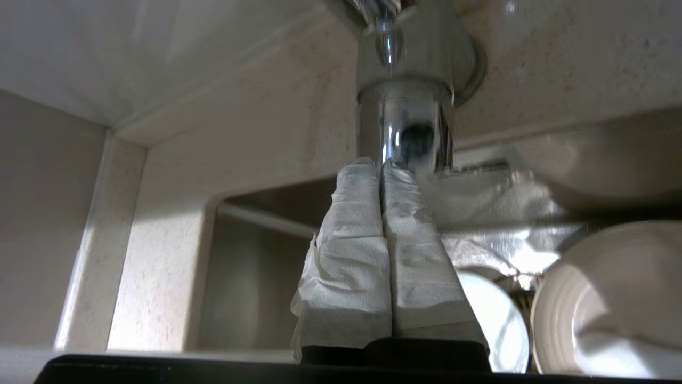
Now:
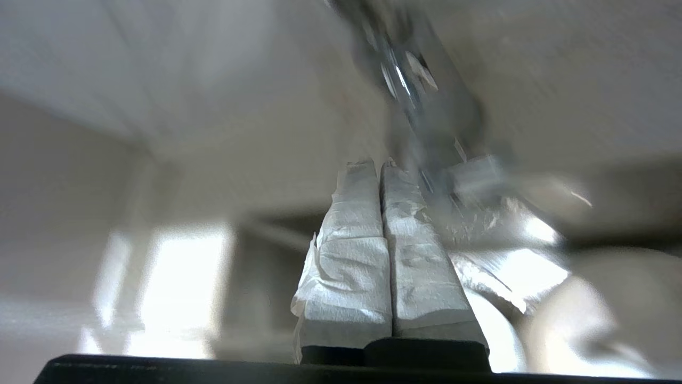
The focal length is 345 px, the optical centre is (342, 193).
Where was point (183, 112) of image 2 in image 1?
[141, 84]
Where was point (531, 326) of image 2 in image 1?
[532, 304]
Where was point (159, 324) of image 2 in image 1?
[132, 316]
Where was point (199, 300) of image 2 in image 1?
[171, 289]
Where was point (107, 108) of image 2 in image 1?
[56, 81]
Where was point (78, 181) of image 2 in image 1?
[33, 164]
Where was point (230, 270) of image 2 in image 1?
[203, 256]
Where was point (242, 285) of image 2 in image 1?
[217, 272]
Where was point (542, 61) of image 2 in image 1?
out of view
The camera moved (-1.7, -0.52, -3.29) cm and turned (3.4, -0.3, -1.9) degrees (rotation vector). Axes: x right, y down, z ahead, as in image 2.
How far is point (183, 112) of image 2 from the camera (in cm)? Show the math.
Match in image 1: (141, 84)
Lens distortion: small
With the camera's turn undone = (141, 84) rotated by (-3.4, 0.3, 1.9) degrees = (150, 100)
Shift in x = 150 - 183 = -33 px
Pixels from centre = 150 - 342 = -192 px
Depth = (focal length * move right - pixels from centre * move ahead) / shift = (345 * (-1.7) - (-192) * (-3.29)) / (-33) = (-586.5 - 631.68) / (-33) = -1218.18 / (-33) = 36.9 cm
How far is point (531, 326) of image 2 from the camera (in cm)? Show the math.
Match in image 1: (532, 304)
Lens distortion: small
With the camera's turn undone = (532, 304) rotated by (-3.4, 0.3, 1.9) degrees = (534, 334)
Shift in y = 334 - 326 = 8 px, too small to triangulate
Estimated depth ~ 33.7 cm
